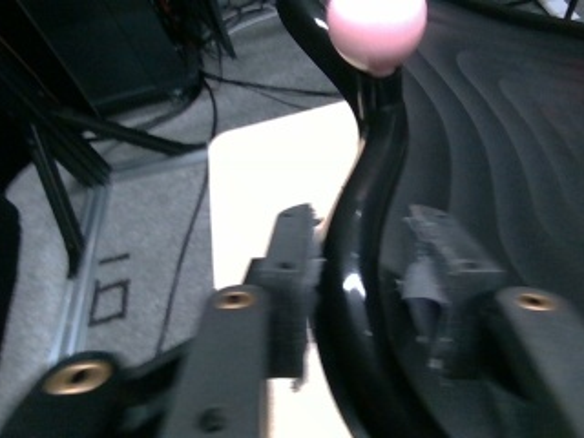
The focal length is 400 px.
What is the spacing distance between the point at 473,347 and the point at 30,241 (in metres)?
1.516

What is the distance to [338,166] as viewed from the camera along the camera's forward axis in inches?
16.49

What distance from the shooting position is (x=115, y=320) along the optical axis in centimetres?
110.5

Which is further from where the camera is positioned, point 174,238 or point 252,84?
point 252,84

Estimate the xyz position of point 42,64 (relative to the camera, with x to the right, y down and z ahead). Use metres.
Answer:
(-0.686, -0.427, 1.153)

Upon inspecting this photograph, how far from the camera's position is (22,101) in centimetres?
109.2

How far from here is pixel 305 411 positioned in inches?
11.75

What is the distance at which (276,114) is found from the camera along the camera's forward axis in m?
1.416

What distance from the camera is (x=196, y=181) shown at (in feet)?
4.330

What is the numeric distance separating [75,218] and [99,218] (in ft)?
0.249

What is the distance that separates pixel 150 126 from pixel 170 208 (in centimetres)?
40.7

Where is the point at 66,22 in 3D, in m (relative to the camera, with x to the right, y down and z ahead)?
(-0.668, -0.585, 1.237)

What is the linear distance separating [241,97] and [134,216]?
0.581 meters

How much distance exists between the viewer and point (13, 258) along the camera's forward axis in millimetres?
1214

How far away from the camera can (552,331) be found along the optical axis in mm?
60

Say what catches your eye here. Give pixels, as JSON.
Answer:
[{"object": "pink ball", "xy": [376, 28]}]

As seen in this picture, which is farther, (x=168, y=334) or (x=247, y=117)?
(x=247, y=117)

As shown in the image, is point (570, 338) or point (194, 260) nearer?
point (570, 338)
